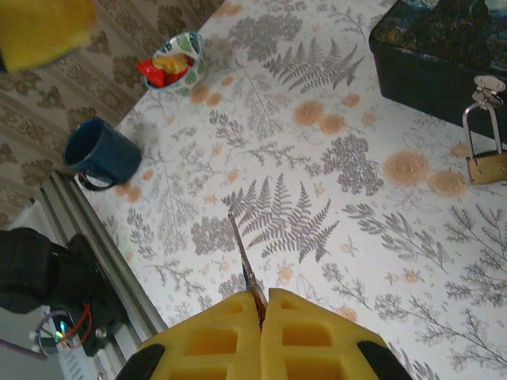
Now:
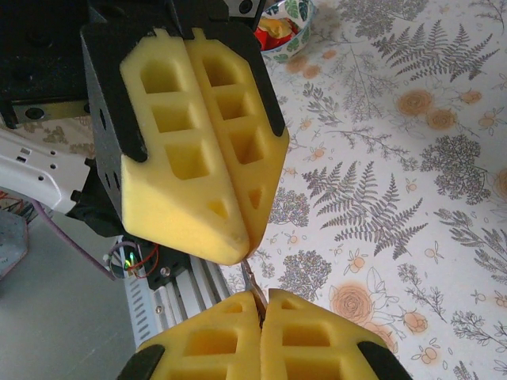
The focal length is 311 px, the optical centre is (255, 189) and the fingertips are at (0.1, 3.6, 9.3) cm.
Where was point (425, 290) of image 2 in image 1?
[349, 284]
